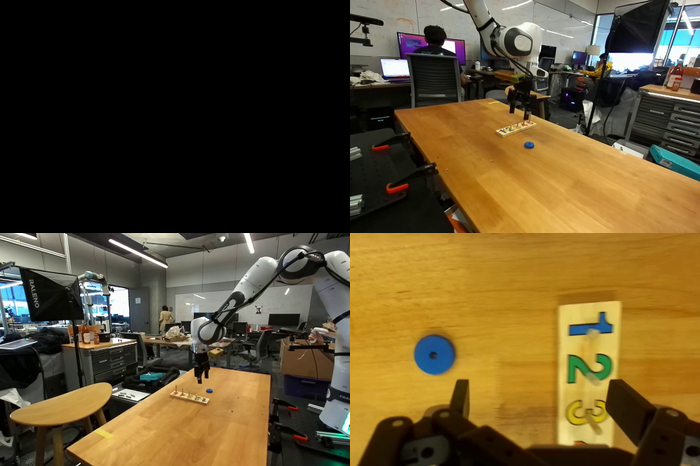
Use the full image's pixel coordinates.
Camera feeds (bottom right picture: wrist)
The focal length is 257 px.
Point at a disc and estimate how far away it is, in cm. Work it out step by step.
Position in the image: (433, 364)
Endpoints: (414, 354), (455, 354)
Size in pixels = 455 − 414 = 41 px
Real size ≈ 3.9 cm
Depth = focal length × real size ÷ size in pixels = 257 × 3.9 ÷ 41 = 24.4 cm
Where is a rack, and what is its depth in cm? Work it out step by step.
Position in the image: (589, 346)
Endpoints: (557, 372), (618, 373)
Size in pixels = √((618 − 557)² + (373 − 372)²) = 61 px
Real size ≈ 5.9 cm
Depth = focal length × real size ÷ size in pixels = 257 × 5.9 ÷ 61 = 24.9 cm
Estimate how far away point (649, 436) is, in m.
0.093
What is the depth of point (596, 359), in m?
0.246
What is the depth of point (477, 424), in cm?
26.8
